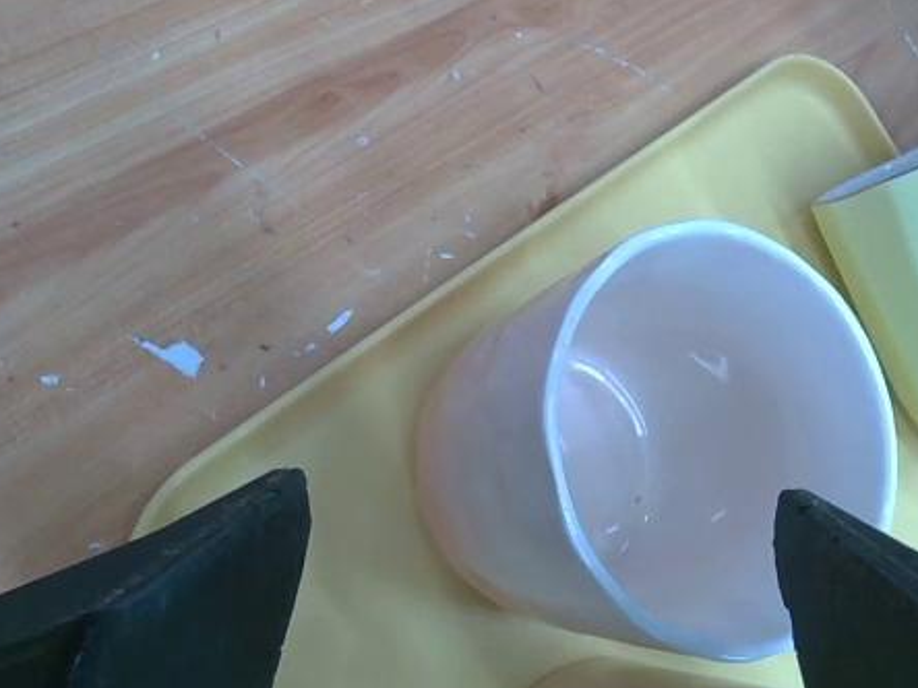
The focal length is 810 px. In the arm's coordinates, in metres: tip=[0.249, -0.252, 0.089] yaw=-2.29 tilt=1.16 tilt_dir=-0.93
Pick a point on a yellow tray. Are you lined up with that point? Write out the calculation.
Yellow tray: at (402, 670)
Spot straight below the gripper: (538, 498)
Gap right in the picture ≈ -0.001 m
Gap up in the picture ≈ -0.037 m
Picture right, in the arm's axes = (cos(yaw), sin(yaw)) = (cos(-2.29), sin(-2.29)) = (-0.659, -0.752)
Picture up, in the arm's axes = (-sin(yaw), cos(yaw)) = (0.752, -0.659)
Move = gap right * picture right + gap up * picture up = -0.001 * (-0.659, -0.752) + (-0.037) * (0.752, -0.659) = (-0.027, 0.025) m
Goal = tip + move = (0.249, -0.252) + (-0.027, 0.025) = (0.222, -0.227) m
Distance to move = sqrt((-0.027)^2 + 0.025^2) = 0.037 m
Lined up (within 0.02 m)? 0.037 >= 0.02, so no
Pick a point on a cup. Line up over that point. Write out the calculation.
Cup: at (615, 441)
Spot straight below the gripper: (538, 498)
Gap right in the picture ≈ 0.059 m
Gap up in the picture ≈ 0.029 m
Picture right, in the arm's axes = (cos(yaw), sin(yaw)) = (cos(-2.29), sin(-2.29)) = (-0.659, -0.752)
Picture up, in the arm's axes = (-sin(yaw), cos(yaw)) = (0.752, -0.659)
Move = gap right * picture right + gap up * picture up = 0.059 * (-0.659, -0.752) + 0.029 * (0.752, -0.659) = (-0.017, -0.063) m
Goal = tip + move = (0.249, -0.252) + (-0.017, -0.063) = (0.232, -0.315) m
Distance to move = sqrt((-0.017)^2 + (-0.063)^2) = 0.065 m
Already lined up (within 0.02 m)? 0.065 >= 0.02, so no
